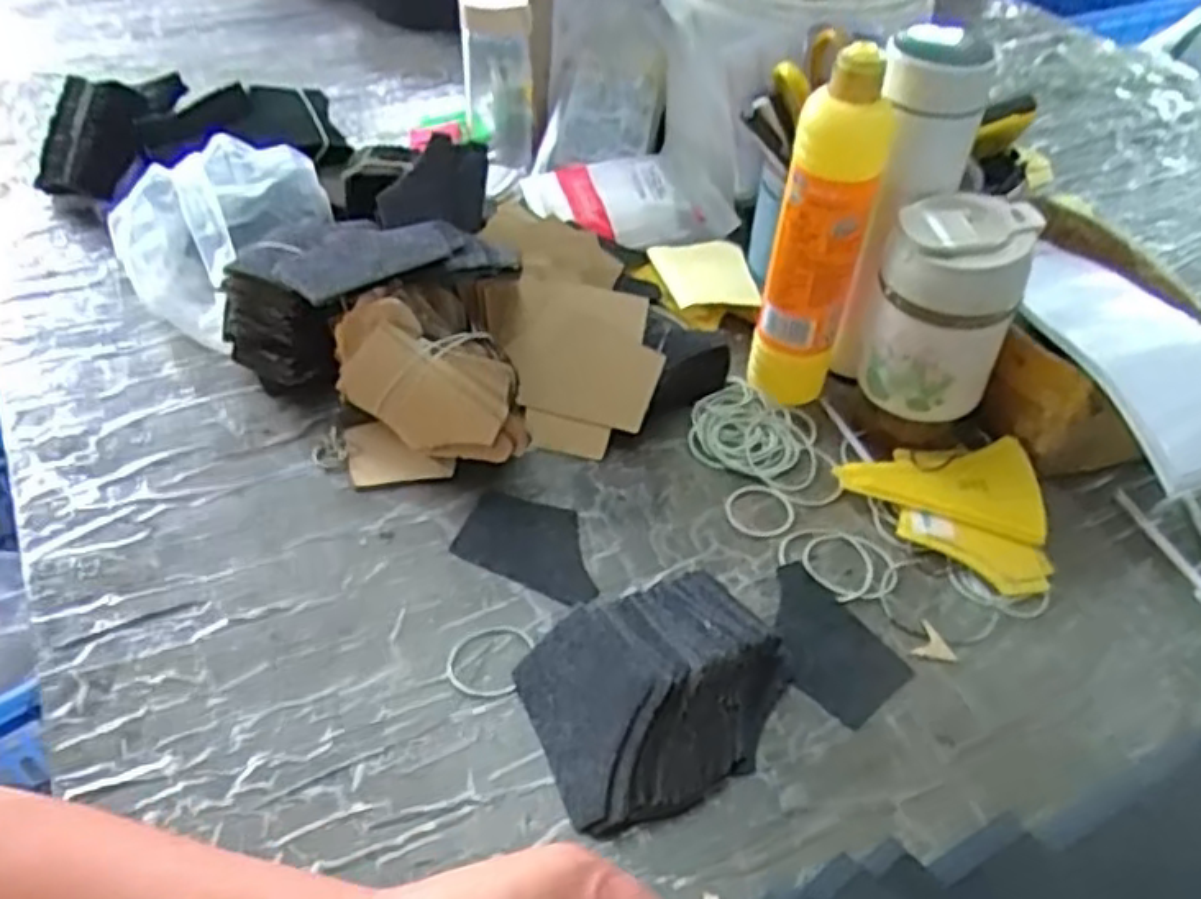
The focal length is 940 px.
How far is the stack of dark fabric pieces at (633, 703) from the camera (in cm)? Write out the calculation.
Edge pixels: (541, 746), (781, 647)
Real size: about 13.0 cm
Size in the image = sqrt((781 - 541)^2 + (746 - 647)^2) = 260 px
Depth = focal length * real size / size in the image = 940 * 13.0 / 260 = 47.0 cm
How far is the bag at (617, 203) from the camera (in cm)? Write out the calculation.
Edge pixels: (520, 185), (740, 222)
Real size: about 19.2 cm
Size in the image = sqrt((740 - 520)^2 + (222 - 185)^2) = 223 px
Depth = focal length * real size / size in the image = 940 * 19.2 / 223 = 80.9 cm
